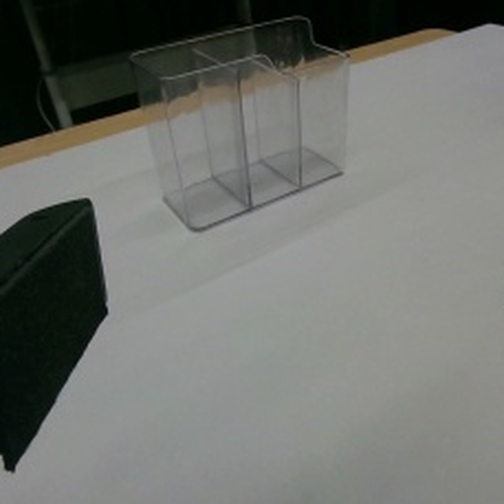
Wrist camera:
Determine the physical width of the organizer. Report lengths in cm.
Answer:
Looks like 13 cm.
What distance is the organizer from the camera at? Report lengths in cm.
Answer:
Roughly 27 cm.
